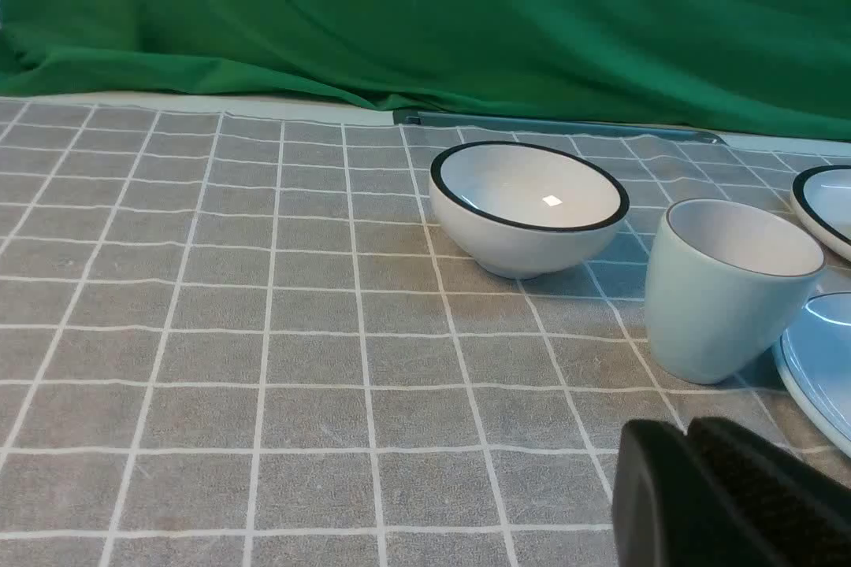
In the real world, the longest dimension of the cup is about 3.7 inches.
